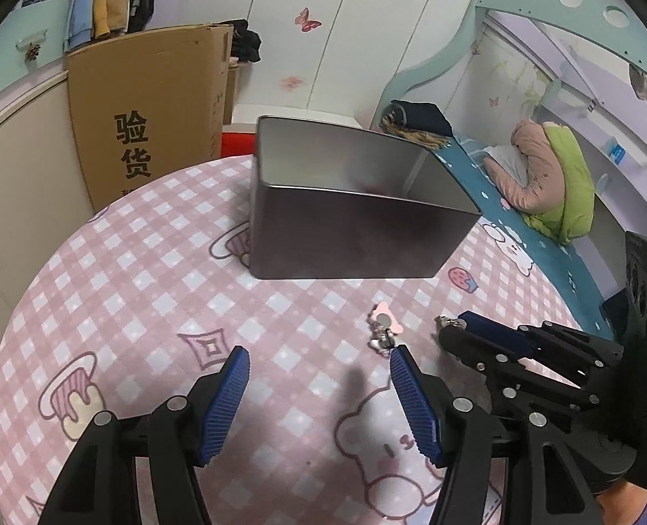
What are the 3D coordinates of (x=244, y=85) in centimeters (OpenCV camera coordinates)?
(-39.5, -90.8, 114.9)

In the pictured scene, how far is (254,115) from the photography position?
111.2 centimetres

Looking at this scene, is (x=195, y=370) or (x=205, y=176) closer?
(x=195, y=370)

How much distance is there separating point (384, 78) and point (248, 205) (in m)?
1.45

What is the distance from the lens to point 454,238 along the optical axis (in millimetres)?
172

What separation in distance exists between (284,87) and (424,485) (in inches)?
60.13

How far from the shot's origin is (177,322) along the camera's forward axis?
0.13 metres

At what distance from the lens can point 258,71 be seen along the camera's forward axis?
110.0 centimetres

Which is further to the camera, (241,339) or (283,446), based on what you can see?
(241,339)

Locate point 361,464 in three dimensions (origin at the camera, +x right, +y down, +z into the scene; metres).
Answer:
(0.019, 0.100, 0.109)

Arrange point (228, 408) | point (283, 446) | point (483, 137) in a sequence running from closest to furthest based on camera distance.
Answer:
point (228, 408) < point (283, 446) < point (483, 137)

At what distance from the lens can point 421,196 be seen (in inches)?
8.93

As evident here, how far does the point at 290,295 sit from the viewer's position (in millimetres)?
165

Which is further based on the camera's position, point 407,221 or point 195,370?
point 407,221

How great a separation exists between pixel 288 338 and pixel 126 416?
0.10 meters

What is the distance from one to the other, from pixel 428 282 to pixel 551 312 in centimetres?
18.5

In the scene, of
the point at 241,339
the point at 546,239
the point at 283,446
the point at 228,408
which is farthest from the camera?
the point at 546,239

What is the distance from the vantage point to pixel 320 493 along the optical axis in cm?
9.5

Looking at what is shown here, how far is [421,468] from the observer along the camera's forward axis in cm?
11.0

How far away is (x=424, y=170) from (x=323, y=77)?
1312 millimetres

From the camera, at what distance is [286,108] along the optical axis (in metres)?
1.27

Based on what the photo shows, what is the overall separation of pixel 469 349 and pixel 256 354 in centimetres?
12.3

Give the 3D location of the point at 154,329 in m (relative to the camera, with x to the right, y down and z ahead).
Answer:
(-0.093, 0.036, 0.128)
